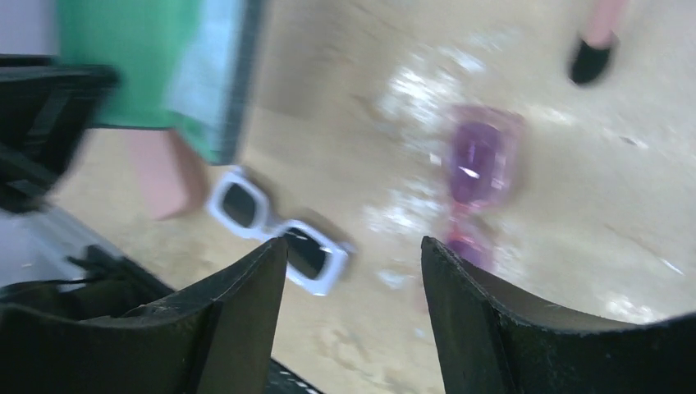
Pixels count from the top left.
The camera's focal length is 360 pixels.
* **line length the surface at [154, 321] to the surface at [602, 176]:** 23.9 cm.
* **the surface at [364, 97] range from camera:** 27.5 cm.
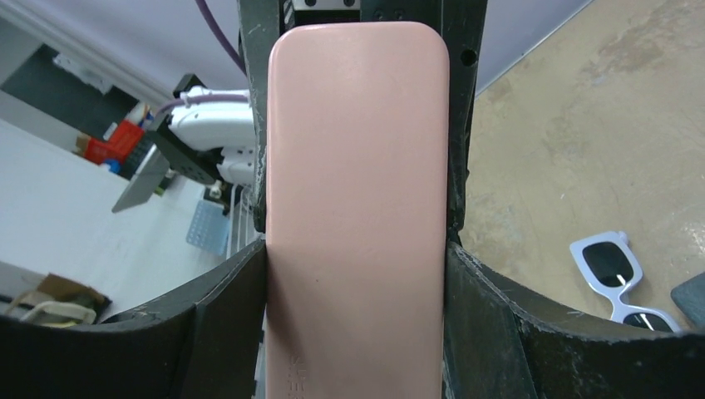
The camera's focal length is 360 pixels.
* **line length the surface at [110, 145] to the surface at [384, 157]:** 325.3 cm.
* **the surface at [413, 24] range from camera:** 12.3 cm.
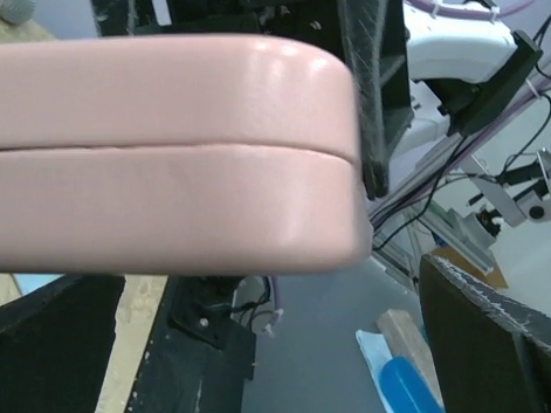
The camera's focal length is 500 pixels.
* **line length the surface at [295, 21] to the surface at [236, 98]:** 16.1 cm.
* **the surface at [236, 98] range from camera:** 6.1 cm.
